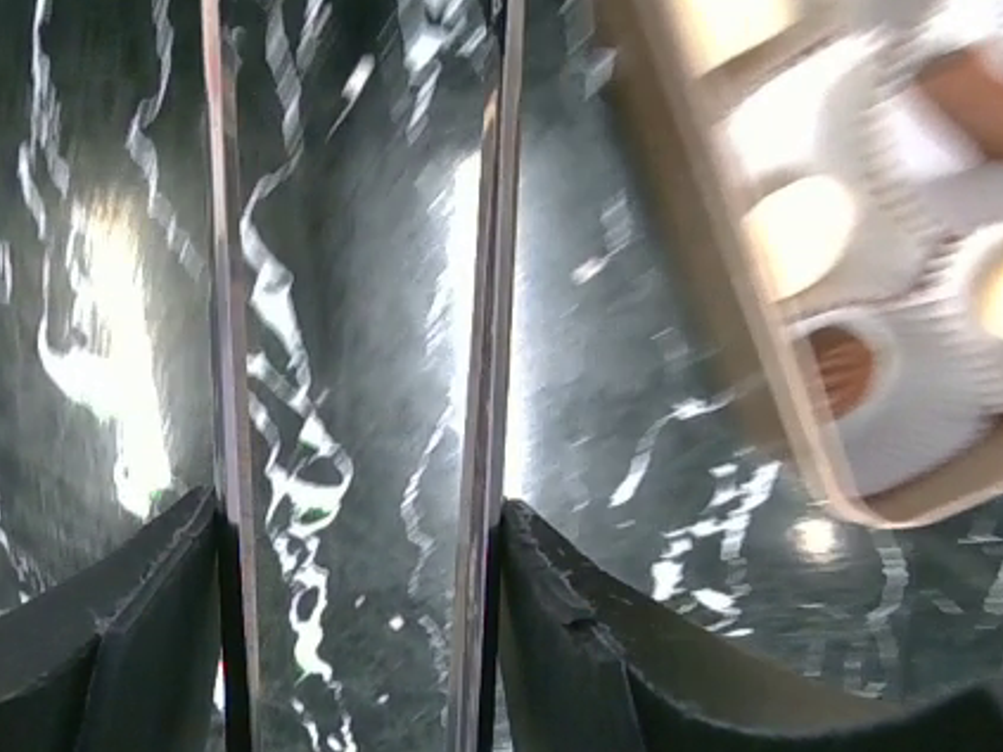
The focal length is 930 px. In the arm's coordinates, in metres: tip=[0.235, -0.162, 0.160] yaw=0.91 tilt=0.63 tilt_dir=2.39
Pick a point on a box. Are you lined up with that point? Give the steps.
Box: at (691, 255)
Going straight down, the gripper lands at: (335, 358)
Gap right in the picture ~ 0.104 m
Gap up in the picture ~ 0.034 m
Picture right, in the arm's axes = (cos(yaw), sin(yaw)) = (cos(0.91), sin(0.91)) = (0.614, 0.790)
Picture up, in the arm's axes = (-sin(yaw), cos(yaw)) = (-0.790, 0.614)
Move = gap right * picture right + gap up * picture up = 0.104 * (0.614, 0.790) + 0.034 * (-0.790, 0.614) = (0.037, 0.103) m
Goal = tip + move = (0.235, -0.162) + (0.037, 0.103) = (0.272, -0.059) m
Distance to move = sqrt(0.037**2 + 0.103**2) = 0.109 m
Lined up (within 0.02 m)? 0.109 >= 0.02, so no
